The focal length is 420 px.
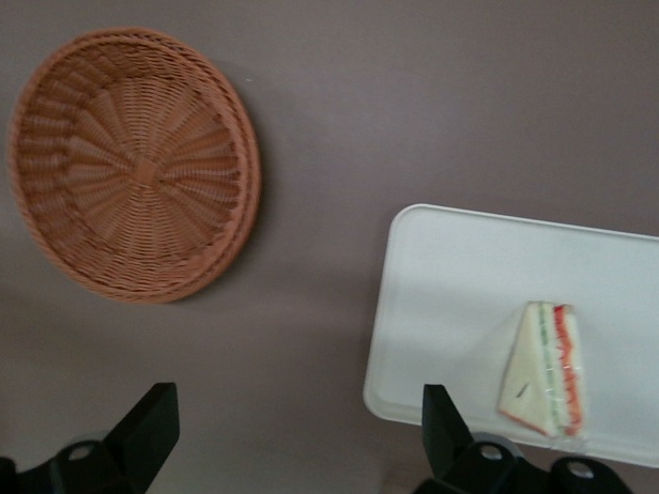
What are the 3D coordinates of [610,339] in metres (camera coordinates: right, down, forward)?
(0.321, 0.106, 0.465)

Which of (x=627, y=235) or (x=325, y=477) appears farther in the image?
(x=325, y=477)

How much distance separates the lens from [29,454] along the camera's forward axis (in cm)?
58.7

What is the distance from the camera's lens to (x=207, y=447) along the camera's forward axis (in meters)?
0.550

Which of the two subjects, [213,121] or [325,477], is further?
[325,477]

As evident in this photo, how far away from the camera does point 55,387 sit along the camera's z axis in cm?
56.7

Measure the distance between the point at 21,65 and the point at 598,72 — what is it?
656mm

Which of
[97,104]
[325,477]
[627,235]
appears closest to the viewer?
[627,235]

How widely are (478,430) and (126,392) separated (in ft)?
1.507

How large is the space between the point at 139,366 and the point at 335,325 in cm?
26.8

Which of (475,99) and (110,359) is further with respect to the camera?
(110,359)

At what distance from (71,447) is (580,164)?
1.636 ft

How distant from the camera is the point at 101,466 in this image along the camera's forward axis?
3.85 inches

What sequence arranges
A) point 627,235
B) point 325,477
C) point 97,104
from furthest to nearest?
1. point 325,477
2. point 97,104
3. point 627,235

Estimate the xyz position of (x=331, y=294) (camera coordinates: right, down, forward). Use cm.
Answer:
(0.2, 5.8, 49.9)

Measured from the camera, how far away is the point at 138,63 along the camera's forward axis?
0.456 metres

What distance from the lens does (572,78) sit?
1.422 feet

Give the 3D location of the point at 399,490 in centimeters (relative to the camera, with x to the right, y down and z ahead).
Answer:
(9.1, 31.4, 52.5)

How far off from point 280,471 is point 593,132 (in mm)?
553

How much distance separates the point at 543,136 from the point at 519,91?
0.055 metres

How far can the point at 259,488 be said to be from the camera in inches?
21.64

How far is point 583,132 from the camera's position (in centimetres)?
43.9

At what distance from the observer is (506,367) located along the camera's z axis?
0.485 metres
